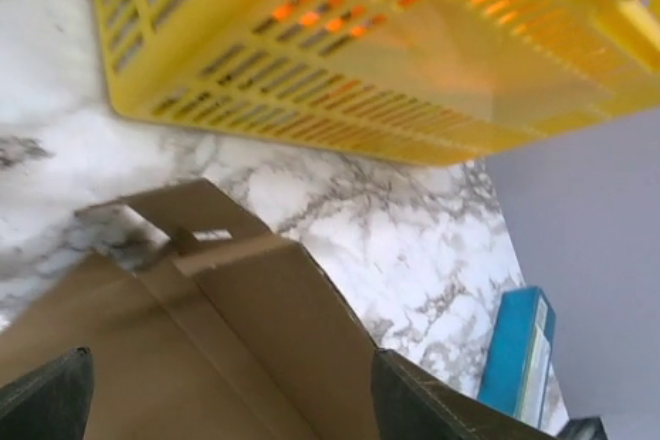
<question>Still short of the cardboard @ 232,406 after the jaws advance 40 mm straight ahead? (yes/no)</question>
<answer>yes</answer>
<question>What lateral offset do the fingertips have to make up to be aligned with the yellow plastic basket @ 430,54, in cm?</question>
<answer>right 10.1 cm</answer>
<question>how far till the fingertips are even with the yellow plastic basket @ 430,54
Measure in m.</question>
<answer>0.205 m</answer>
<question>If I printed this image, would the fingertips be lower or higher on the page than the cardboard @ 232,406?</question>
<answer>higher</answer>
